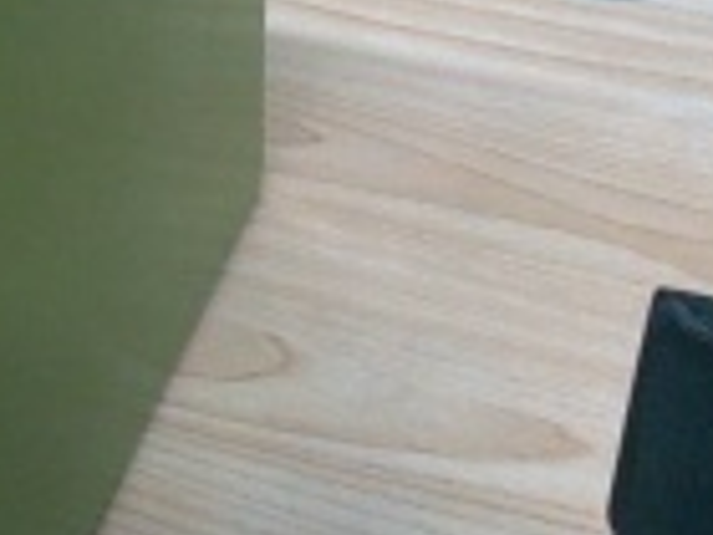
closer to viewer pixel (22, 532) vs pixel (690, 282) - pixel (22, 532)
pixel (22, 532) ↔ pixel (690, 282) distance - 14 cm
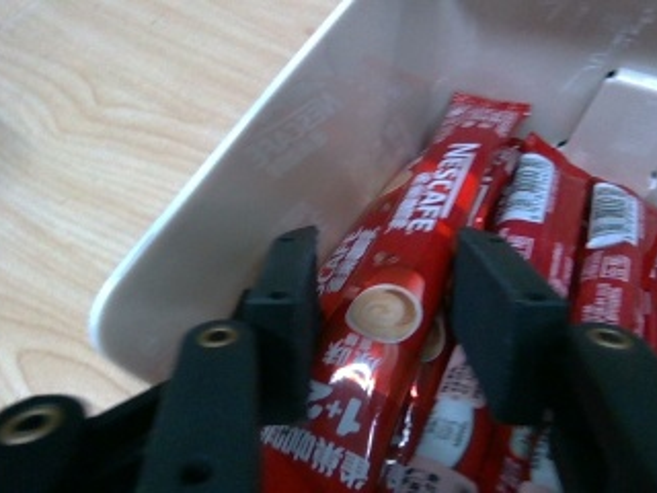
closer to viewer pixel (547, 204) vs pixel (122, 216) - pixel (547, 204)
pixel (292, 116) ↔ pixel (403, 381) distance - 6 cm
